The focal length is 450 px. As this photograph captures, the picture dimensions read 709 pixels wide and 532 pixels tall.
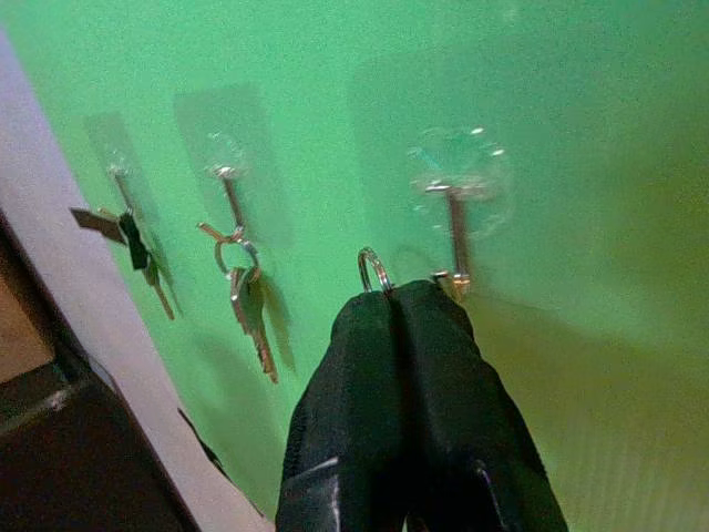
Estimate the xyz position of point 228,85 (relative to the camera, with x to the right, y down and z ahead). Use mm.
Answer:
(-37, -51, 131)

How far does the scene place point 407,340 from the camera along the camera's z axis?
78 mm

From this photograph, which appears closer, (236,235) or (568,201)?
(568,201)

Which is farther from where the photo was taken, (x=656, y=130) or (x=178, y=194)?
(x=178, y=194)

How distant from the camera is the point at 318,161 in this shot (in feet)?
0.395

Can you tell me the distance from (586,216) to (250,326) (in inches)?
4.69

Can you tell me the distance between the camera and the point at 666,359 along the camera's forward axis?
8.2 centimetres

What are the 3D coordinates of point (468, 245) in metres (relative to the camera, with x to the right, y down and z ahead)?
(0.025, -0.003, 0.100)

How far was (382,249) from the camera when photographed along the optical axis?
11.9 centimetres

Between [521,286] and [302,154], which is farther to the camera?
[302,154]

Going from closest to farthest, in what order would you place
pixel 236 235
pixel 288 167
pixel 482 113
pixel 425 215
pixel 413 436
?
1. pixel 413 436
2. pixel 482 113
3. pixel 425 215
4. pixel 288 167
5. pixel 236 235

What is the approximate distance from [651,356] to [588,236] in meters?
0.026

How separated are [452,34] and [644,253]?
0.051 metres

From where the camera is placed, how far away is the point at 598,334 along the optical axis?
0.089 m

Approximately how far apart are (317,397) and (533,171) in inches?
2.18

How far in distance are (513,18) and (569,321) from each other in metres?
0.058

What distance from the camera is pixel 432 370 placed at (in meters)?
0.068

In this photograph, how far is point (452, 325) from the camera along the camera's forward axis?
7.9 centimetres

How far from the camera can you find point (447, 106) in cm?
8.8

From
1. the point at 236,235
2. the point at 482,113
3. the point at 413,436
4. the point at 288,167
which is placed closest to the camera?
the point at 413,436

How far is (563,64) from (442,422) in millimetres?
59

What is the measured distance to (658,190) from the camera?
71 millimetres

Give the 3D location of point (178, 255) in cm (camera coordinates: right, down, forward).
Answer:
(-9.0, -0.2, 22.9)
